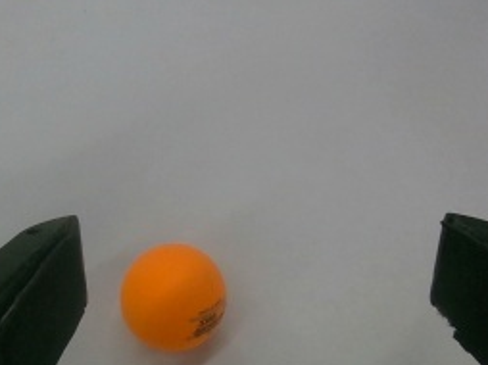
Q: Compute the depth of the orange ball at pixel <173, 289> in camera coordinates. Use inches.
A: 5.7 in
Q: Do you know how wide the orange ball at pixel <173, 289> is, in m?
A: 0.037 m
